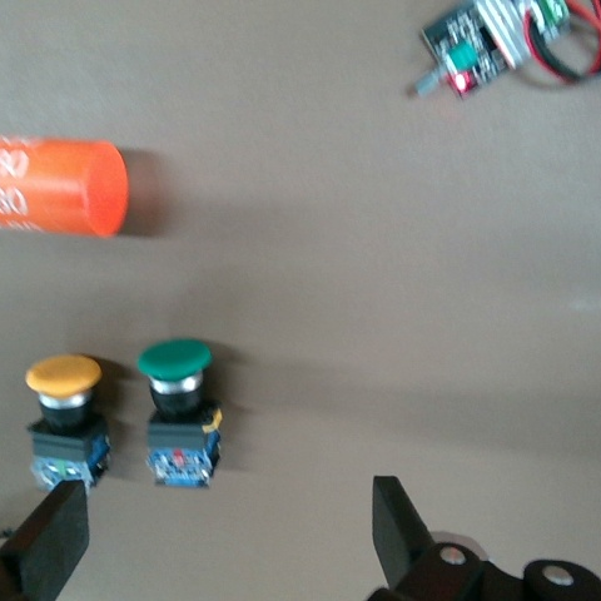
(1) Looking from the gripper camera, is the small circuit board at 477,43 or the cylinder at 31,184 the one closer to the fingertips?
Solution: the cylinder
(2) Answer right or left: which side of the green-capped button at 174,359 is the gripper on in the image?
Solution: right
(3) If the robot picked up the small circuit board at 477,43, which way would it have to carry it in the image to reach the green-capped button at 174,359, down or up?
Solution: down
